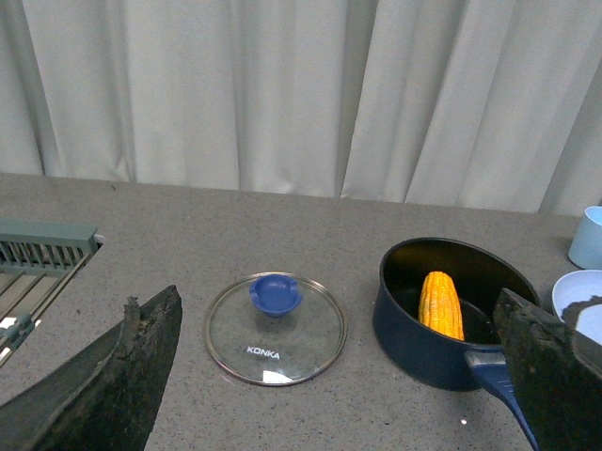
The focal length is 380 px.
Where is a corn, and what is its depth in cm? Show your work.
Pixel: (439, 314)
Endpoints: (419, 305), (459, 305)
Apparent size = 459 - 419 = 40 px
Physical size ~ 4.4 cm
Depth = focal length * physical size / apparent size = 380 * 4.4 / 40 = 41.8 cm
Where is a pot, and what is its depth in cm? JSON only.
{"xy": [444, 362], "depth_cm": 36.7}
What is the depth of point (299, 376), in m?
0.397
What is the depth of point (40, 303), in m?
0.514
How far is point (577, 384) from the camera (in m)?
0.072
